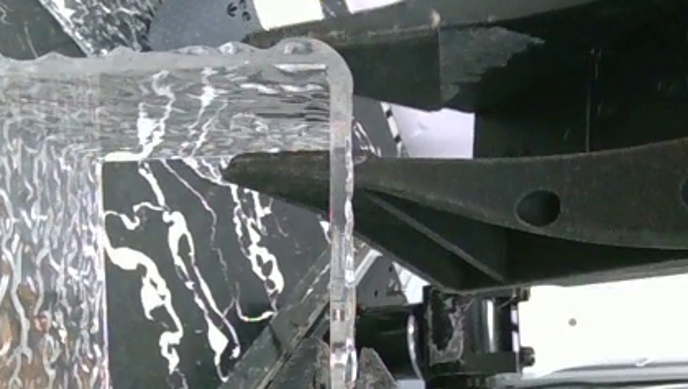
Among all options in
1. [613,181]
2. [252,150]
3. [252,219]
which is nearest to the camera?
[613,181]

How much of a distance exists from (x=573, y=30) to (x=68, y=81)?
0.368 ft

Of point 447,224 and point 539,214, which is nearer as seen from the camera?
point 539,214

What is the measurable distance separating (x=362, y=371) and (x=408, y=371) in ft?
1.431

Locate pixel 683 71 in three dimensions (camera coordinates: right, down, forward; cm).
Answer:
(7.5, -2.7, 15.7)

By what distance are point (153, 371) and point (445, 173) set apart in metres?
0.288

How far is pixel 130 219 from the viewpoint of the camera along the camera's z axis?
403 mm

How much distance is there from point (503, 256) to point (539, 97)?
4.6 cm

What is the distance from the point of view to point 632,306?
0.478m

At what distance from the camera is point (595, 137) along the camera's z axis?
178mm

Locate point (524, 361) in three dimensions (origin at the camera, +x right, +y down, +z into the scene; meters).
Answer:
(0.126, 0.116, 0.482)

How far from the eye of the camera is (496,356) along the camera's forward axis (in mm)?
486

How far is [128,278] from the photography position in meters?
0.392

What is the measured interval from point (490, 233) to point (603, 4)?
0.061 m

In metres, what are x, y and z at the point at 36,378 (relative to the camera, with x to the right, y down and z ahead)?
(-0.074, 0.044, 0.168)

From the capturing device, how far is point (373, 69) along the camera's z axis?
194 mm

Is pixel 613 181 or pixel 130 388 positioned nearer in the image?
pixel 613 181

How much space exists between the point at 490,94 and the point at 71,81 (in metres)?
0.117

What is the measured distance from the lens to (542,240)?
0.583 feet

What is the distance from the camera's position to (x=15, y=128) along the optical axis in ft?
0.535

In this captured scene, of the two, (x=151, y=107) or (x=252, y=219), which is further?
(x=252, y=219)

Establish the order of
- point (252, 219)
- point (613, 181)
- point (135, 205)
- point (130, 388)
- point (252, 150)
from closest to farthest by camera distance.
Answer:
point (613, 181), point (252, 150), point (130, 388), point (135, 205), point (252, 219)

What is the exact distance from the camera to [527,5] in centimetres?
16.6
